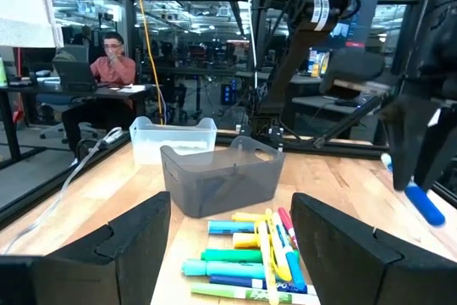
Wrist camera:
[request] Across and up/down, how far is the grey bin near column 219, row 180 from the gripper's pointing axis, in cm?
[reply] right: 0.9, then down: 12.2
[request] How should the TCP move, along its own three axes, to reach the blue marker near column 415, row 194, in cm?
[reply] right: 15.7, then down: 4.7, then forward: 9.7
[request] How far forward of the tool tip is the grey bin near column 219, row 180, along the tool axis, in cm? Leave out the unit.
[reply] 28.1
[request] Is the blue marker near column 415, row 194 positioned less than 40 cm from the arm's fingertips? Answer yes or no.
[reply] Yes.
